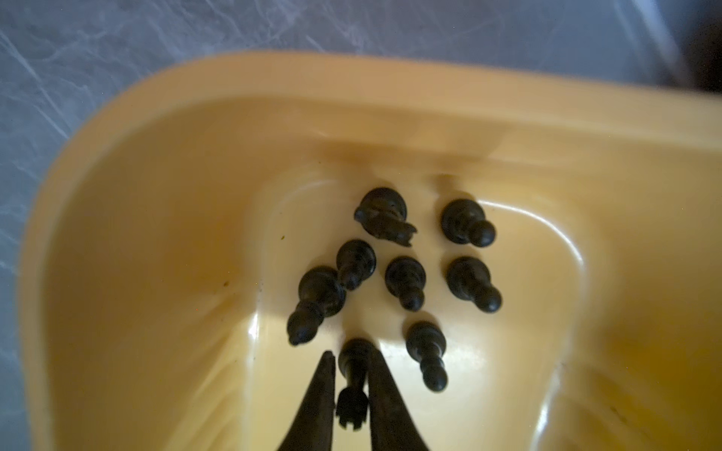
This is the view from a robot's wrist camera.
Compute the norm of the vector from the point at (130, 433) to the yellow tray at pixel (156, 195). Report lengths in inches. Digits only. 2.6
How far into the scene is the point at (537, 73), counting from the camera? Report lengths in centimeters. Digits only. 8.9
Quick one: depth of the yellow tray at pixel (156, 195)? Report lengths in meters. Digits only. 0.056
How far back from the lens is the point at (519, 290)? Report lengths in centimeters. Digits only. 9.8
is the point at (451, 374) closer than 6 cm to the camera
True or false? false
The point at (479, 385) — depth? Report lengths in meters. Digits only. 0.107
